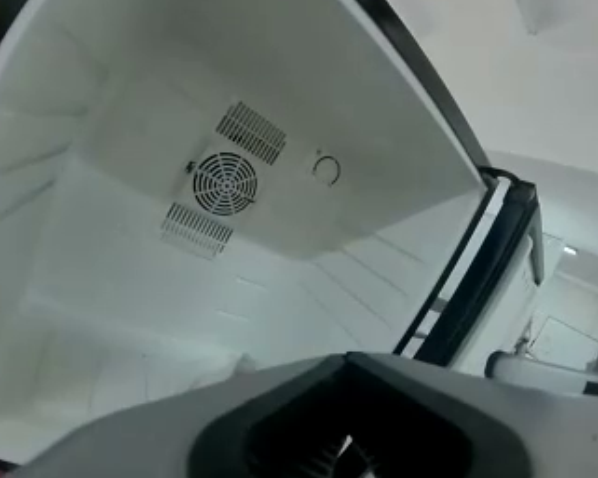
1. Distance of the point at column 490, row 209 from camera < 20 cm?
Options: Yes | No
No
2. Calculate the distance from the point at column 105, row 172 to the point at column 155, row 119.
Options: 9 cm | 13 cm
9 cm
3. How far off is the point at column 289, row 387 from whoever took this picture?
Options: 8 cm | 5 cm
8 cm
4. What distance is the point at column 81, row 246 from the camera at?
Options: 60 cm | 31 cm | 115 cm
31 cm
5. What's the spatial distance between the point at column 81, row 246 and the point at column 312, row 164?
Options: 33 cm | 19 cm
33 cm
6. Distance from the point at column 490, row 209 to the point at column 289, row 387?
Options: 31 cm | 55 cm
31 cm
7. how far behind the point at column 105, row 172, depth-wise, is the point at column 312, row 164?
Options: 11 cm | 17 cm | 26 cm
11 cm
